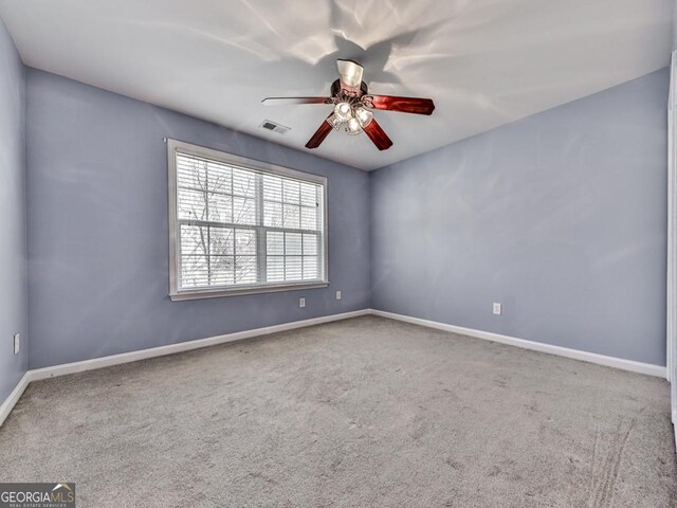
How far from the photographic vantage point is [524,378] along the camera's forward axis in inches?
88.3

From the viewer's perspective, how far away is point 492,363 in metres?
2.55

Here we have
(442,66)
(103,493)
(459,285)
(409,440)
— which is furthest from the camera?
(459,285)

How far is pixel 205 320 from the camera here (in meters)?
3.09

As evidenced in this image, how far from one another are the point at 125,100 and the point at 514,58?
334cm

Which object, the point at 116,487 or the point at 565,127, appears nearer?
the point at 116,487

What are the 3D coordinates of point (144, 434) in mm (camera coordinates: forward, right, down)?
(1549, -1062, 987)

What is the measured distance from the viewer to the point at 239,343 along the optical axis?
10.4 feet

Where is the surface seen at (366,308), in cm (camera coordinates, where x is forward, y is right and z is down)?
(474, 47, 91)

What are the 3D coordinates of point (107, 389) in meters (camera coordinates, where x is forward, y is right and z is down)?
(2.07, -1.69, 0.99)

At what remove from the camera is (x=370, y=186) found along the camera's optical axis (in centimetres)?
479

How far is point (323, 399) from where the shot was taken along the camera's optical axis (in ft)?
6.33

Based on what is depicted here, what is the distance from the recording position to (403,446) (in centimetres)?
145

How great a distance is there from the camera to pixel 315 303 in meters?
4.08

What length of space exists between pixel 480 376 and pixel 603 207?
1865mm

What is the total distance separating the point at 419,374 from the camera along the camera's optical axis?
7.68 feet

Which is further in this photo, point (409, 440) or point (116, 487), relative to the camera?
point (409, 440)

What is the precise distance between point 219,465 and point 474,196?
3491 millimetres

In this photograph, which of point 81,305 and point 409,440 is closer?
point 409,440

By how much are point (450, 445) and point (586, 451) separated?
657 millimetres

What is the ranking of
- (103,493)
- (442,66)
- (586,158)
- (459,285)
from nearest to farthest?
(103,493) < (442,66) < (586,158) < (459,285)

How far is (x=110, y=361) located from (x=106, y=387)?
53 centimetres

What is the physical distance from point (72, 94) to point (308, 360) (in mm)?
3074
